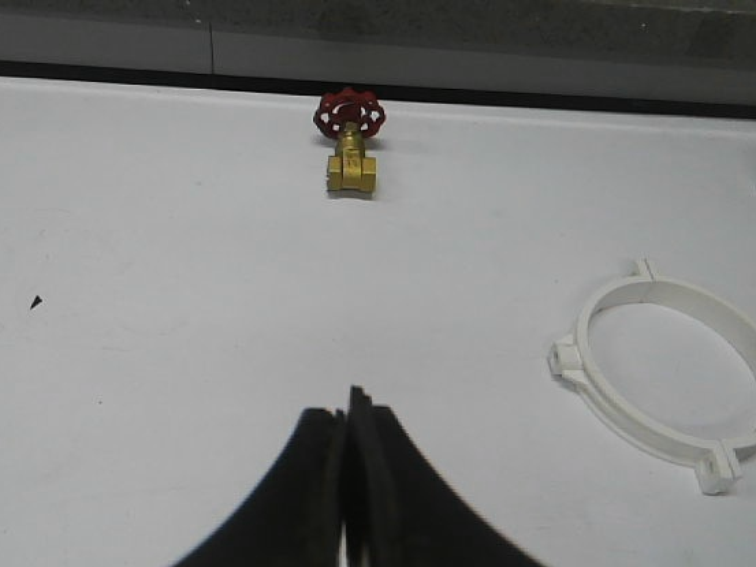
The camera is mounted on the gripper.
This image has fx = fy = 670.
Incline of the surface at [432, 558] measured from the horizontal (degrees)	45°
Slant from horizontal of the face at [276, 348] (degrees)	0°
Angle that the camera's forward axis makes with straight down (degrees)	42°
